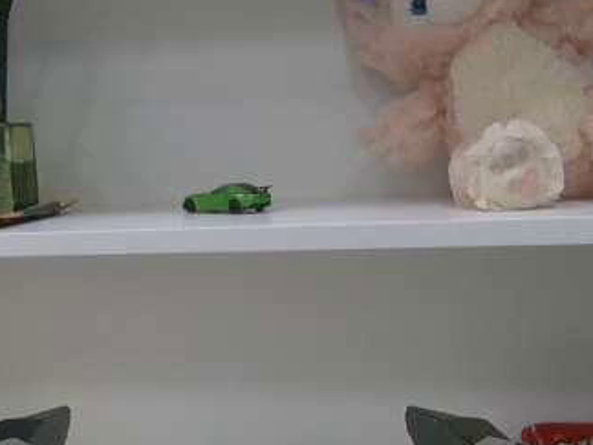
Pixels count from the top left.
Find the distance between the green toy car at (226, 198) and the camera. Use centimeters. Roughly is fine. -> The depth is 61 cm.
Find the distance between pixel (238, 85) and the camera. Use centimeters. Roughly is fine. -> The depth is 74 cm.
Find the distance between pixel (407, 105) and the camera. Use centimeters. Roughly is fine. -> The depth is 65 cm.
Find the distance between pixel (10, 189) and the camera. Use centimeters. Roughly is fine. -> The depth is 64 cm.
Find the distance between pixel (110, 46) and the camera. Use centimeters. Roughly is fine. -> The depth is 75 cm.
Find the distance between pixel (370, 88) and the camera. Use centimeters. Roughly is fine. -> The depth is 73 cm.
